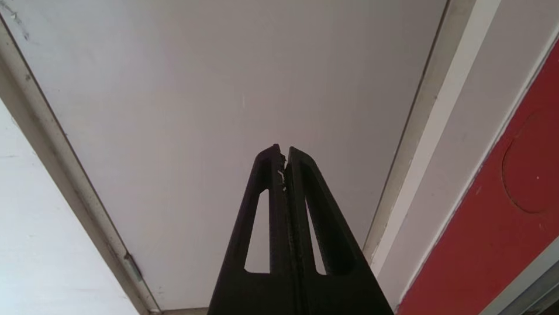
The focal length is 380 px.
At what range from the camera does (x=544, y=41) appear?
0.481m

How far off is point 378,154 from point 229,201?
270 millimetres

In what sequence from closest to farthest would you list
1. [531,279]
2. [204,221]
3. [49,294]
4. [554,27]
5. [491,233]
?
[554,27], [531,279], [491,233], [204,221], [49,294]

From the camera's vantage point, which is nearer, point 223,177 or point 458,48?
point 458,48

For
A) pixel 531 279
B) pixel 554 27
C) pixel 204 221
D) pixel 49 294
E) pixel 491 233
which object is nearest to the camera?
pixel 554 27

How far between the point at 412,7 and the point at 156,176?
0.437 metres

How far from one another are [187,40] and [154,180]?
259mm

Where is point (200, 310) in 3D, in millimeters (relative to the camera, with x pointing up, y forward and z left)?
(-413, 1001, 214)

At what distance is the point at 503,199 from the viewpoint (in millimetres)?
583

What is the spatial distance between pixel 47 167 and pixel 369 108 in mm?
482

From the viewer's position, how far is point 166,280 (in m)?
0.865

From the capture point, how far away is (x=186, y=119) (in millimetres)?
538

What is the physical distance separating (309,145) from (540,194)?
31.2 centimetres

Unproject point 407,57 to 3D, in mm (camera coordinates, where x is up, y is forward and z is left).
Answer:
(130, 516, -166)

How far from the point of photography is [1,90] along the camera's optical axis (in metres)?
0.445

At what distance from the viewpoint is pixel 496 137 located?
58.7 cm

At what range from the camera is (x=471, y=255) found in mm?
670

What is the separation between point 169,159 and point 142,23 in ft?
0.729

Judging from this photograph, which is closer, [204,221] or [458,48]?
[458,48]

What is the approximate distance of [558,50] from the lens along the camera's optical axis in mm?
475

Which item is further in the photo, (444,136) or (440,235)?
(440,235)

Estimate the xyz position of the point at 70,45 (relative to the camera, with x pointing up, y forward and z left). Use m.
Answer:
(0.133, 0.440, 0.249)

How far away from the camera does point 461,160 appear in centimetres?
61.9
